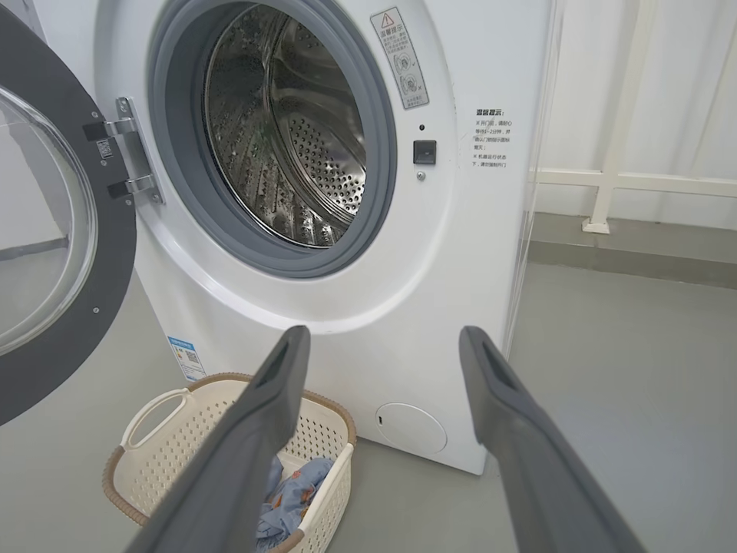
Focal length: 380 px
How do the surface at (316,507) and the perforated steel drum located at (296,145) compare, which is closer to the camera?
the surface at (316,507)
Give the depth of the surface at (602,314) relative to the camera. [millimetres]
874 millimetres
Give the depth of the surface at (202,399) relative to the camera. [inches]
22.4 inches
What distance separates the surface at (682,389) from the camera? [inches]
25.9 inches
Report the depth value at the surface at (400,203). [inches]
15.4 inches
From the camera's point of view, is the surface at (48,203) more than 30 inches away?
no
